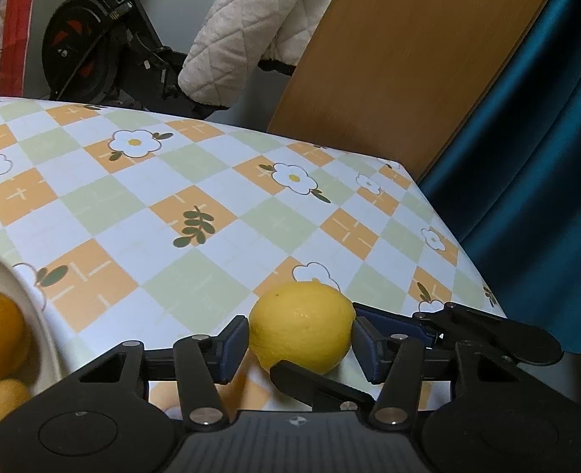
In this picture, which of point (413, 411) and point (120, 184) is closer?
point (413, 411)

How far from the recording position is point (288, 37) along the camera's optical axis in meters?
0.618

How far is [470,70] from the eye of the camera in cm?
43.6

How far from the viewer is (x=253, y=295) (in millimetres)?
228

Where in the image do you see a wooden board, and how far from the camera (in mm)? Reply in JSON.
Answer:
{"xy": [410, 59], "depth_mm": 458}

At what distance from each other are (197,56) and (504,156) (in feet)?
2.207

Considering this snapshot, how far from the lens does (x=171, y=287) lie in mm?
206

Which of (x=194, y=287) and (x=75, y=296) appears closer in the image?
(x=75, y=296)

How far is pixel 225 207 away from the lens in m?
0.282

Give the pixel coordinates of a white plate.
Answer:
(18, 283)

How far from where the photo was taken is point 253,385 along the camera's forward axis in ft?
0.590

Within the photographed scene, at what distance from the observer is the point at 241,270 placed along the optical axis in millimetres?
241

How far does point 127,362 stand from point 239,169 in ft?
0.903

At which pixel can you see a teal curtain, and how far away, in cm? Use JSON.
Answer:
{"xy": [558, 152], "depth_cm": 35.8}

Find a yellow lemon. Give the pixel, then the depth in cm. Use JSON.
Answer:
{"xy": [301, 331], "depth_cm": 14.9}

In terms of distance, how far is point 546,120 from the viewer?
373 mm

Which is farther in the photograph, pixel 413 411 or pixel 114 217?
pixel 114 217

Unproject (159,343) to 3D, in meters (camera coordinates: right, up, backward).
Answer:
(-0.082, -0.065, -0.174)

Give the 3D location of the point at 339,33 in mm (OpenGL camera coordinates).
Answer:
(81, 351, -457)

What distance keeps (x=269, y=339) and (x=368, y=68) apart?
0.504m

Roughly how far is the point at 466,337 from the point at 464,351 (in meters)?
0.089
